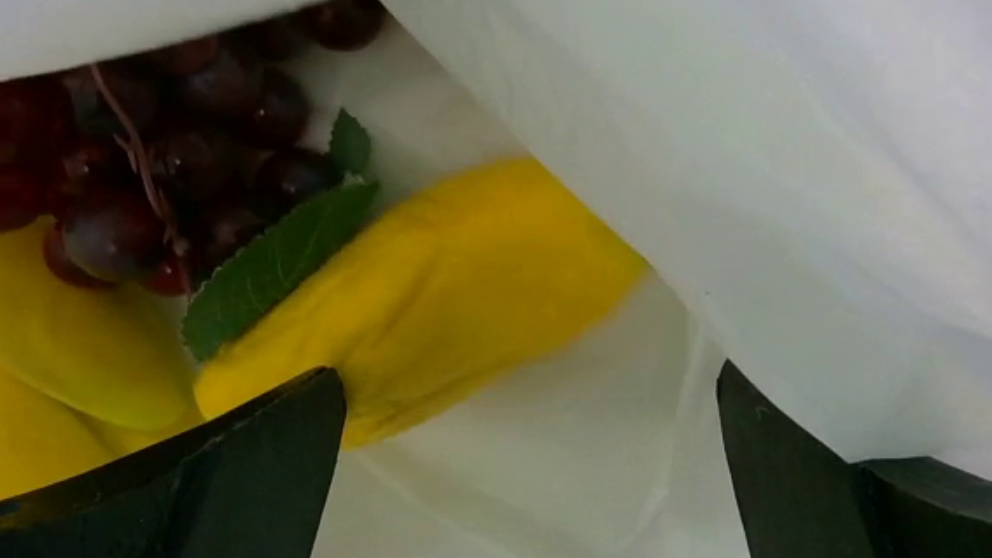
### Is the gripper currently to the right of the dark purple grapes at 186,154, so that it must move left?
yes

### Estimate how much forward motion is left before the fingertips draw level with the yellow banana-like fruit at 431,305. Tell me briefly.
Roughly 13 mm ahead of the tips.

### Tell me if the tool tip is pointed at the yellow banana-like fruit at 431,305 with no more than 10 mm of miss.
no

